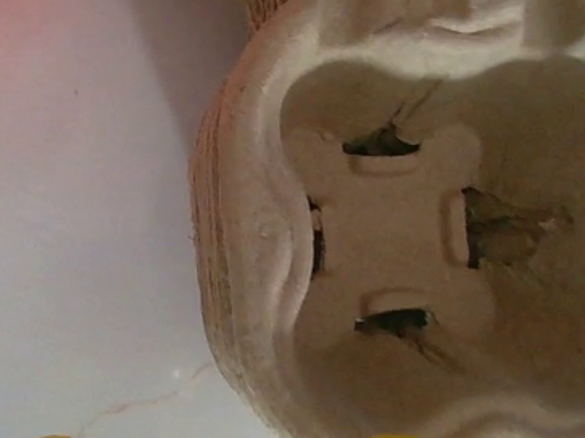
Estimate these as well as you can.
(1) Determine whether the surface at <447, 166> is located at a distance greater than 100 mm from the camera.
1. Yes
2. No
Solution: 1
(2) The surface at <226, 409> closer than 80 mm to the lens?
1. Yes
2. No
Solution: 2
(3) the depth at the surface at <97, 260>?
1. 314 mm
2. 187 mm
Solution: 2
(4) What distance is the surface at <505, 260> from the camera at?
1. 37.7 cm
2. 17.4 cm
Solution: 2
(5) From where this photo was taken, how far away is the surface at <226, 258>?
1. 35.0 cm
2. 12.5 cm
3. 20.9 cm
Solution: 2
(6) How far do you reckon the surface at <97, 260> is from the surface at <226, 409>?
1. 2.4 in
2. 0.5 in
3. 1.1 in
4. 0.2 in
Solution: 1
